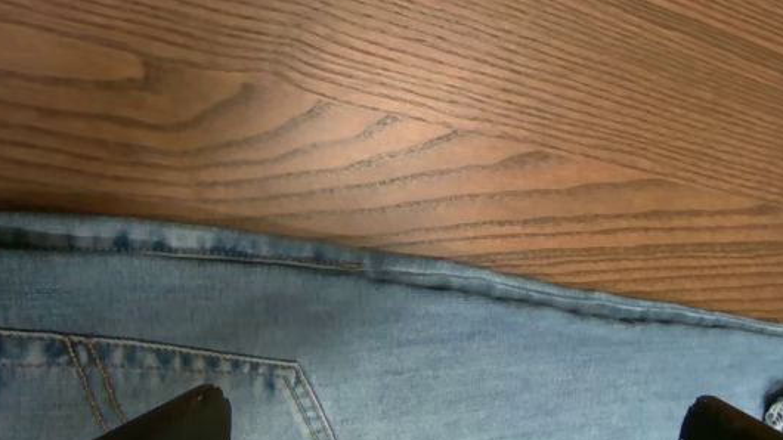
Query: If you average the pixel positions of the denim seen at (439,383) and the pocket seen at (71,383), is the result to the right or left of the denim seen at (439,383)?
Result: left
Query: If the camera were rotated 180 degrees about its viewing axis, would the pocket seen at (71,383) appear to the left of the gripper?
Result: no
